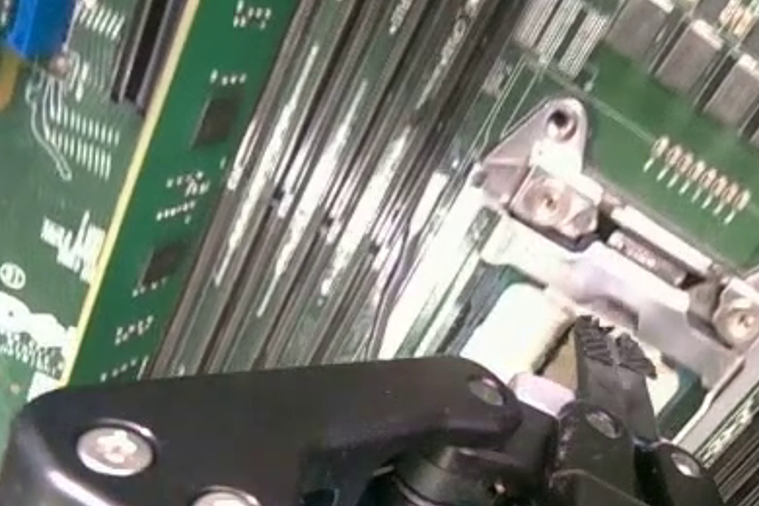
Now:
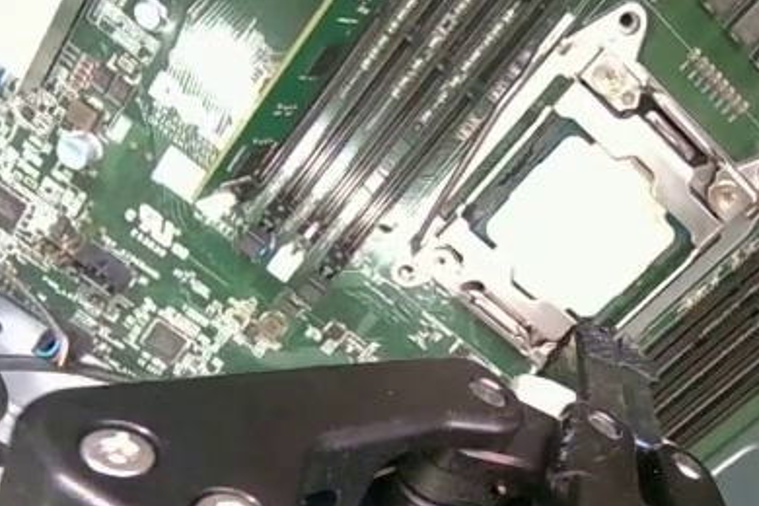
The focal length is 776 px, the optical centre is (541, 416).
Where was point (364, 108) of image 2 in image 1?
[245, 294]
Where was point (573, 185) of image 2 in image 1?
[530, 344]
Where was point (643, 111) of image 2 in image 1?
[604, 235]
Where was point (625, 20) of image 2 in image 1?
[557, 120]
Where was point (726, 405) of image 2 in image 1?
out of view
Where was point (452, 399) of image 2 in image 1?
on the gripper
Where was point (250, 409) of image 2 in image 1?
on the gripper
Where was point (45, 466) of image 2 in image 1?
on the gripper
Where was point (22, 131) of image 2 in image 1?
out of view
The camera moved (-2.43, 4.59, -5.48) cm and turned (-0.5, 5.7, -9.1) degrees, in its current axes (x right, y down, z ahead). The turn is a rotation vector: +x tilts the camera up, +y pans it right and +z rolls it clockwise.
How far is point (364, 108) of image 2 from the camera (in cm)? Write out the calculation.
Match in image 1: (245, 294)
Lens distortion: small
Corrected for the turn = (245, 294) rotated by (0.5, -5.7, 9.1) degrees = (178, 228)
Parallax in x = 178 - 364 = -186 px
Pixels from centre = 178 - 541 = -363 px
Depth = (focal length * move right - pixels from centre * move ahead) / parallax = (776 * (-2.43) - (-363) * (-5.48)) / (-186) = (-1885.68 - 1989.24) / (-186) = -3874.92 / (-186) = 20.8 cm
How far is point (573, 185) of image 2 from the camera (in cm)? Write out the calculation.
Match in image 1: (530, 344)
Lens distortion: small
Corrected for the turn = (530, 344) rotated by (0.5, -5.7, 9.1) degrees = (465, 330)
Parallax in y = 330 - 185 = 145 px
Pixels from centre = 330 - 416 = -86 px
Depth = (focal length * move down - pixels from centre * move ahead) / parallax = (776 * 4.59 - (-86) * (-5.48)) / 145 = (3561.84 - 471.28) / 145 = 3090.56 / 145 = 21.3 cm
